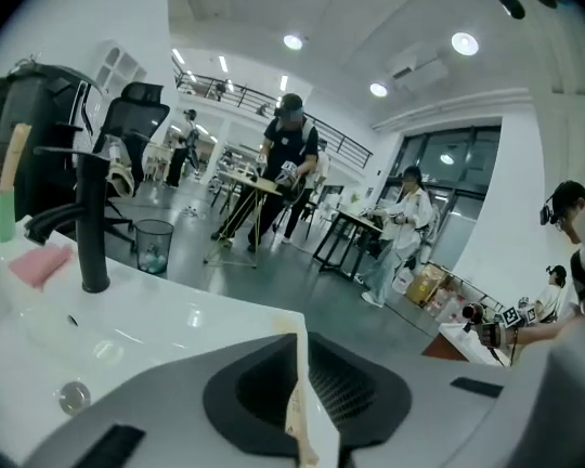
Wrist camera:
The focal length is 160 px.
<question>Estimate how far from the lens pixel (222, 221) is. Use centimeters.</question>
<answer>About 235.1 cm from the camera.</answer>
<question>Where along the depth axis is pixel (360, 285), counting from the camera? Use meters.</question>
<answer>I'd estimate 2.000 m.</answer>
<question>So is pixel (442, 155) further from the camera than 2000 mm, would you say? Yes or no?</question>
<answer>yes</answer>
